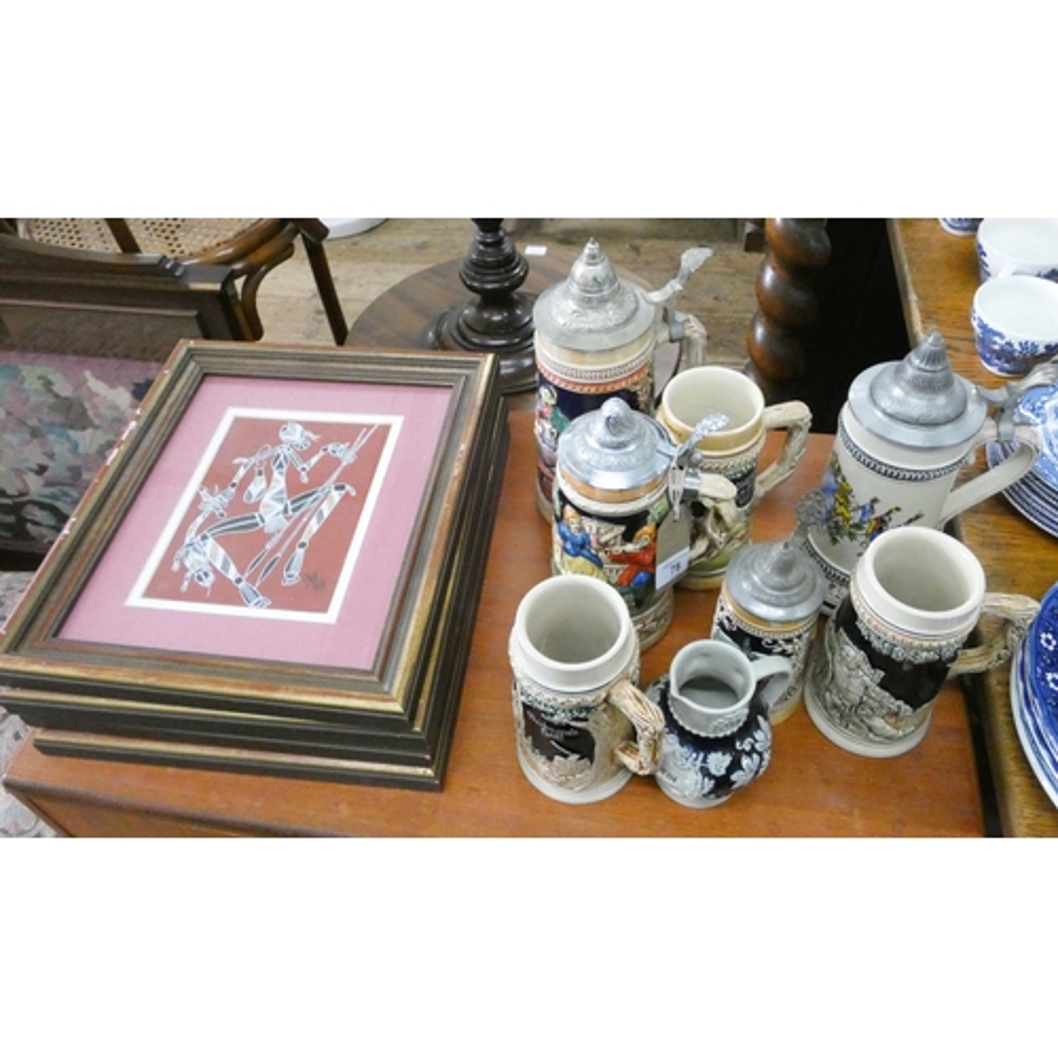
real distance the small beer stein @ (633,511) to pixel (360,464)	25cm
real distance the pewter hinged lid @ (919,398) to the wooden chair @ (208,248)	93cm
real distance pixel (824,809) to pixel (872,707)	8cm
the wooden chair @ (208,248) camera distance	155cm
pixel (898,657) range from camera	86cm
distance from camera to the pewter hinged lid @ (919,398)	89cm
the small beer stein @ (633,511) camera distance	90cm
